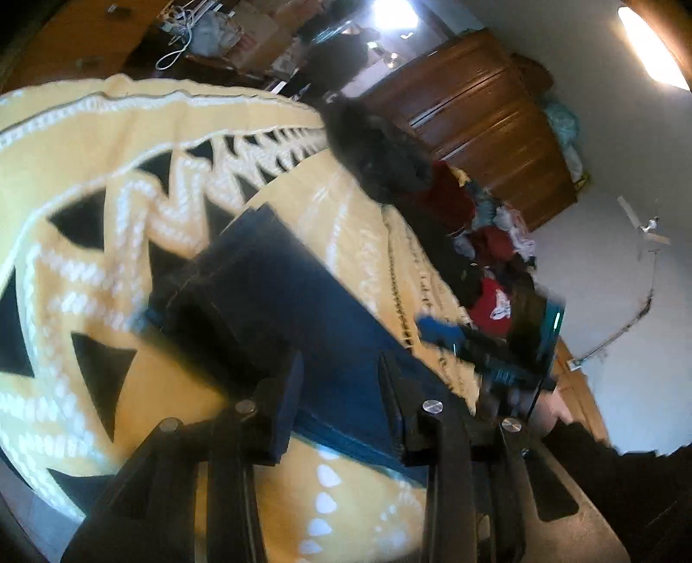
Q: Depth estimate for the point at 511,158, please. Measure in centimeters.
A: 196.1
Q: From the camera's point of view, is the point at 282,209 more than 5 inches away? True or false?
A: true
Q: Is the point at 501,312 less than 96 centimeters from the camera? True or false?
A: false
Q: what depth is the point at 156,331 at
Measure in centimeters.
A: 11.2
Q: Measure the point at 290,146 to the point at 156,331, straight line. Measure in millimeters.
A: 431
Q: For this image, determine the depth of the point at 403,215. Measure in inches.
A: 52.5
